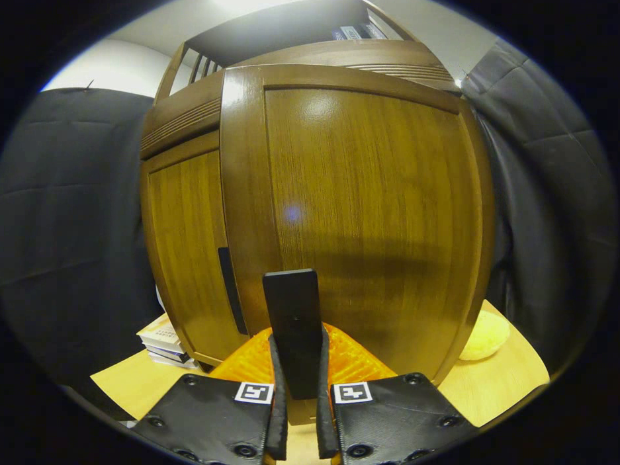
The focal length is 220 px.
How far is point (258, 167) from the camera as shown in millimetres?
137

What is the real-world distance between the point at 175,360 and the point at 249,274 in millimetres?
591

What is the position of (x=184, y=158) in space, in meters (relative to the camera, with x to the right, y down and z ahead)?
(-0.191, -0.131, 0.267)

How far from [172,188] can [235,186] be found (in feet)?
0.75

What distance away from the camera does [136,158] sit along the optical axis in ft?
2.44

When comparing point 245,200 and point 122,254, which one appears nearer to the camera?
point 245,200

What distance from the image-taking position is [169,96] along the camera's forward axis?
267mm

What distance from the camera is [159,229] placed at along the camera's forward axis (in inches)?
11.90

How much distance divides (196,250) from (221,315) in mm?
126

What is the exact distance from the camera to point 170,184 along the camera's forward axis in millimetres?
282

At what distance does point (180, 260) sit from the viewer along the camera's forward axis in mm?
300

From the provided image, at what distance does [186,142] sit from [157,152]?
0.268ft

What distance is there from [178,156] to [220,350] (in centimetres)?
40.8

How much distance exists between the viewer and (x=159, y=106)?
0.896 feet

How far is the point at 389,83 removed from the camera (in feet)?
0.43

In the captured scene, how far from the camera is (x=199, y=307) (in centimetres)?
30.9

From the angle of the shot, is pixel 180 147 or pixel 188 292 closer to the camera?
pixel 180 147

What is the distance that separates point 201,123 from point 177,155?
0.07 metres

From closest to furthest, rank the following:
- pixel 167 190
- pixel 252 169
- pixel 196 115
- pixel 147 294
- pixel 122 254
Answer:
pixel 252 169 → pixel 196 115 → pixel 167 190 → pixel 122 254 → pixel 147 294

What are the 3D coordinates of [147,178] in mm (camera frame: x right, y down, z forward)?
(-292, -114, 290)

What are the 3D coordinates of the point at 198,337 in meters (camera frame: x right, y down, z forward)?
(-0.222, 0.241, 0.336)

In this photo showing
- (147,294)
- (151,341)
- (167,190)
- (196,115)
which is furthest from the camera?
(147,294)

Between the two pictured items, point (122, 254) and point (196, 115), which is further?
point (122, 254)
